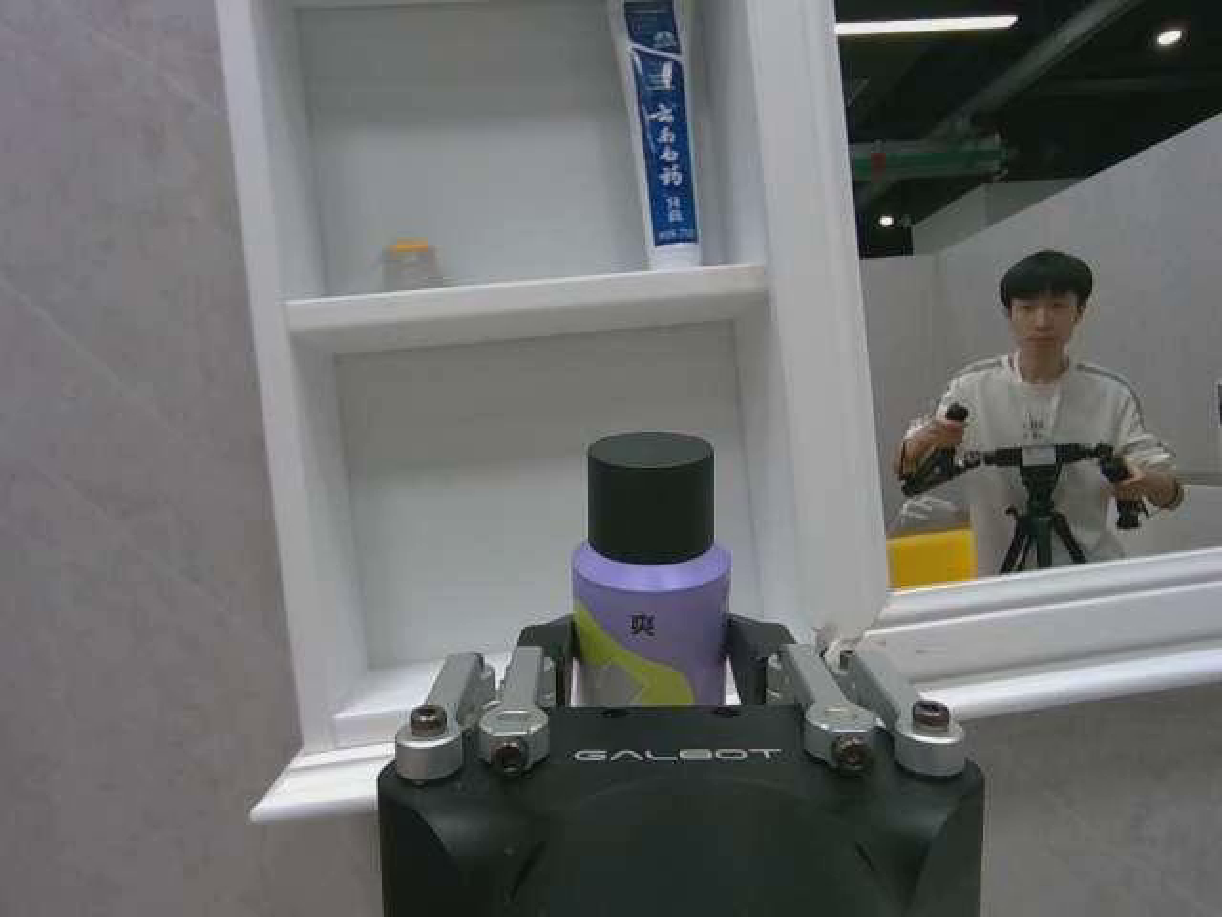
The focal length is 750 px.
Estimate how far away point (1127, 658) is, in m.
0.404
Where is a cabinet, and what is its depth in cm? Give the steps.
Position in the image: (526, 306)
Endpoints: (264, 408), (868, 379)
Span in the image = sqrt((868 - 264)^2 + (408 - 379)^2) = 605 px
Actual span: about 31.1 cm
Depth = focal length * actual span / span in the image = 750 * 31.1 / 605 = 38.6 cm
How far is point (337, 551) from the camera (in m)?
0.431
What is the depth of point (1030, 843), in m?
0.520
